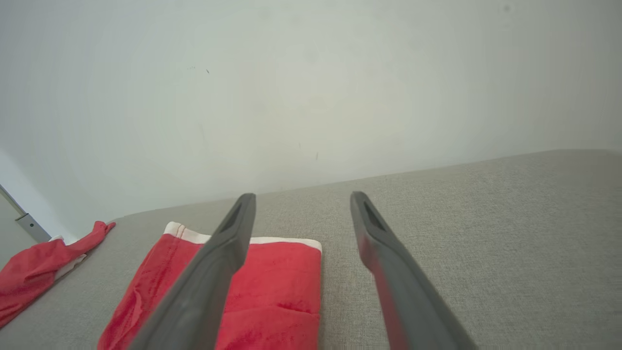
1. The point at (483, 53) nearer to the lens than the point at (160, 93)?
yep
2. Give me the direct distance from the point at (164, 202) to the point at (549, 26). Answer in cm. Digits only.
102.8
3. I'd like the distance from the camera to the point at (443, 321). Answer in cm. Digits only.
5.7
